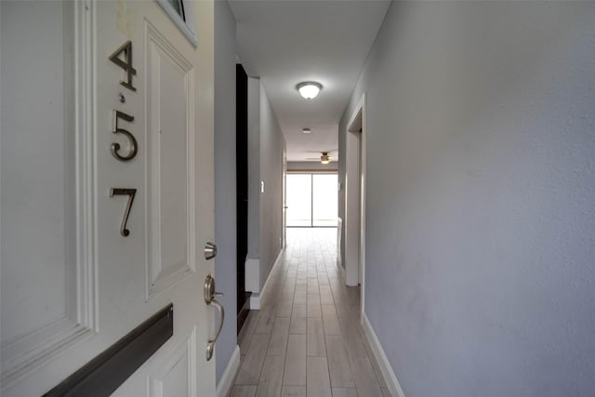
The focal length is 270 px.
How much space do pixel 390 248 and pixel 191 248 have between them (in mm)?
1363

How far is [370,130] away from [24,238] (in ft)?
7.47

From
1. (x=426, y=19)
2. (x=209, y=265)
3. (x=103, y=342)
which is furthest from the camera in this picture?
(x=426, y=19)

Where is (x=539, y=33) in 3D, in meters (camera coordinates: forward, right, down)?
(0.63, 0.57, -0.39)

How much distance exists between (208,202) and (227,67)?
1233mm

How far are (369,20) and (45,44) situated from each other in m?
2.06

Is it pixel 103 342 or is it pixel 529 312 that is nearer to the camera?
pixel 103 342

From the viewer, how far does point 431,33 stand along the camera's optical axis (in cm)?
117

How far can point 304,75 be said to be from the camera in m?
2.84

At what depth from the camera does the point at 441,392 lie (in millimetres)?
1067

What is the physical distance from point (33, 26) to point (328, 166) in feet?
31.0

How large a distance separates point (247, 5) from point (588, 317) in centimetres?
214

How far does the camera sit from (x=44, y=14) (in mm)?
349

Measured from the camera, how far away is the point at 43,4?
35 cm

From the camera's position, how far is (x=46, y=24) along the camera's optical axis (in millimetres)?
354

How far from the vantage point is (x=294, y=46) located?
7.38 feet

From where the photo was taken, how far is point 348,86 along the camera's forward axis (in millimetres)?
3133

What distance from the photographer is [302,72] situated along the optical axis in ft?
9.09

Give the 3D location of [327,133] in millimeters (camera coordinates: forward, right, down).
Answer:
(5488, 620, -1336)

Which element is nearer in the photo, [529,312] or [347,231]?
[529,312]

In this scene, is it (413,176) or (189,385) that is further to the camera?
(413,176)

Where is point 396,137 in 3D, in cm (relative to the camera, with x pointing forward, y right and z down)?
(163, 60, -37)

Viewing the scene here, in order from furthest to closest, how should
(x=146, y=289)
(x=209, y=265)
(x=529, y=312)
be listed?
(x=209, y=265)
(x=529, y=312)
(x=146, y=289)
